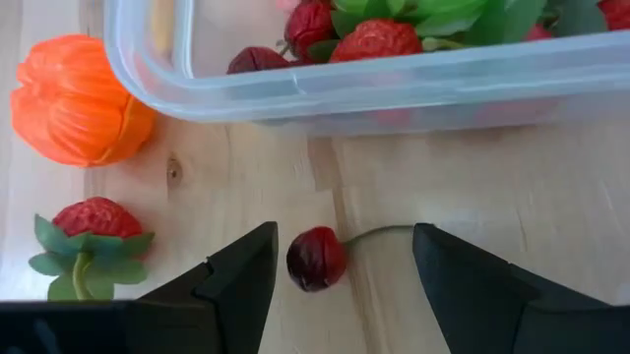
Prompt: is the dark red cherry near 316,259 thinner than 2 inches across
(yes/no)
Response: yes

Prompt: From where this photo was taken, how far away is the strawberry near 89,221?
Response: about 11.3 centimeters

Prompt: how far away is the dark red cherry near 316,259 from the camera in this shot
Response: about 10.6 centimeters

